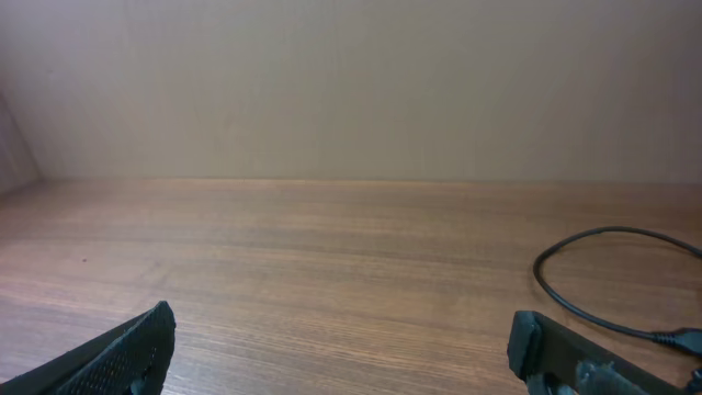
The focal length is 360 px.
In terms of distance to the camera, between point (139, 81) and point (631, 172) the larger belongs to point (139, 81).
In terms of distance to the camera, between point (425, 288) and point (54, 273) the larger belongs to point (54, 273).
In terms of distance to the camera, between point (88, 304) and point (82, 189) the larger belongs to point (82, 189).
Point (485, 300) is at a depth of 35.3 cm.
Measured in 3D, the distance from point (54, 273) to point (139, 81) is 39.7 cm.
